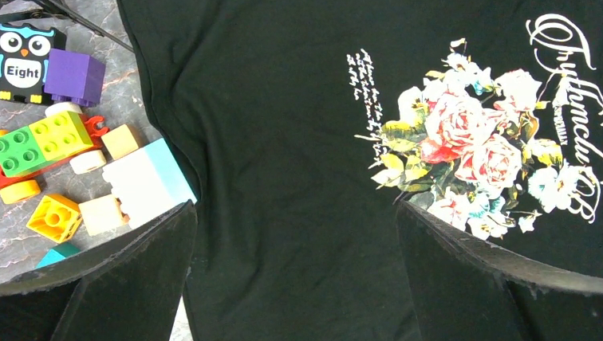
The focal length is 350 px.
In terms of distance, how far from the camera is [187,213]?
13.7 centimetres

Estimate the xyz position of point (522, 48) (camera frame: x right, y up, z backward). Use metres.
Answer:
(0.240, 0.133, -0.371)

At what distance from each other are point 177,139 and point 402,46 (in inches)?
9.61

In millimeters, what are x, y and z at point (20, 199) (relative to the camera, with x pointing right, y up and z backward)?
(-246, -25, -298)

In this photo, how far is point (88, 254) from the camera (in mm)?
90

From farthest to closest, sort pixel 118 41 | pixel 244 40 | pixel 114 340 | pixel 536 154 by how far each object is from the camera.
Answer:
pixel 536 154, pixel 244 40, pixel 118 41, pixel 114 340

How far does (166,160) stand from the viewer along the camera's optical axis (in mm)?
302

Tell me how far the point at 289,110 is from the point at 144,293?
262 millimetres

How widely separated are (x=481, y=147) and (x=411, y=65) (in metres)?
0.116

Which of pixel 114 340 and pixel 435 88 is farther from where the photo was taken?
pixel 435 88

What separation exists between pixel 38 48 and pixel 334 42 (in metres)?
0.269

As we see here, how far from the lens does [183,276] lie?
0.434ft

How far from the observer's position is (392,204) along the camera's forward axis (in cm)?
35.8

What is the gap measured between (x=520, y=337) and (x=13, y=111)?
402 millimetres

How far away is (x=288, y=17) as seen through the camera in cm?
34.0

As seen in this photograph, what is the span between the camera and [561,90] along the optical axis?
0.379 m

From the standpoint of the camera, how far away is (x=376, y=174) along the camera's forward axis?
0.355 meters

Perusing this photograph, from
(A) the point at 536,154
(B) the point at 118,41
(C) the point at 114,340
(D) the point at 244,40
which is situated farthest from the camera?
(A) the point at 536,154

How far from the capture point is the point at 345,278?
1.162 feet

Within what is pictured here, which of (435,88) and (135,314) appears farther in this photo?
(435,88)

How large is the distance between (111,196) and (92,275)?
25.5 centimetres

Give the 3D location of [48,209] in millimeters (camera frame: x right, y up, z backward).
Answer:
(-226, -35, -305)

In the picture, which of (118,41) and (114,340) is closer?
(114,340)
